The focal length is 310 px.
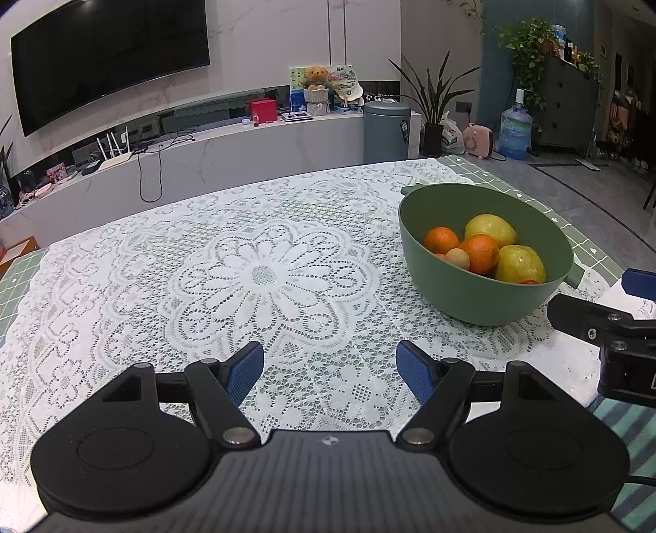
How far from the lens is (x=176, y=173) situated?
1.390 meters

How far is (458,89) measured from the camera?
1.854 metres

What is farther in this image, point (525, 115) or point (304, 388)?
point (525, 115)

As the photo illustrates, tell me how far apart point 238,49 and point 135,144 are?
31.47 inches

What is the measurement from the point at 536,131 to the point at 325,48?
1854mm

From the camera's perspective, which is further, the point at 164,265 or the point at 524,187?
the point at 524,187

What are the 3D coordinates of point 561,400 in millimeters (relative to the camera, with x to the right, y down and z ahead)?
(65, 35, 62)

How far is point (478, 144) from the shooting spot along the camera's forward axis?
6.182 feet

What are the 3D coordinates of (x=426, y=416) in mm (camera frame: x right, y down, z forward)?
(24, 36, 68)

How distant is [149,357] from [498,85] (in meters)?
2.814

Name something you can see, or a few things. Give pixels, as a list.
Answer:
- lace-covered bench (205,267)

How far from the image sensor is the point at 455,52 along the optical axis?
1650 millimetres

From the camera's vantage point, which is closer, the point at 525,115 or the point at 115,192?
the point at 115,192

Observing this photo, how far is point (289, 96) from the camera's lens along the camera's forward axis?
5.288 feet

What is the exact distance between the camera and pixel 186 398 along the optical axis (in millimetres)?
87

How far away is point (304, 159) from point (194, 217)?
1250 millimetres

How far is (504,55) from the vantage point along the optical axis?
5.647 ft

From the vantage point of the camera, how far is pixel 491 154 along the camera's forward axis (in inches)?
75.18
